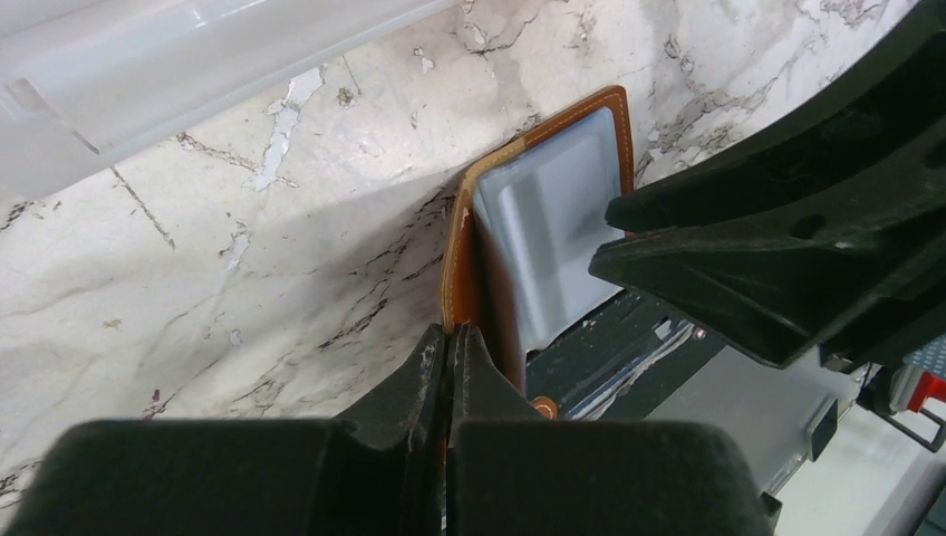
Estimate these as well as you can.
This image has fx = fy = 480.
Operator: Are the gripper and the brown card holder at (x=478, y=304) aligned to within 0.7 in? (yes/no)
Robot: no
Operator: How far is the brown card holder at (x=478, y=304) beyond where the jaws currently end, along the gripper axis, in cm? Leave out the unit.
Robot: 3.6
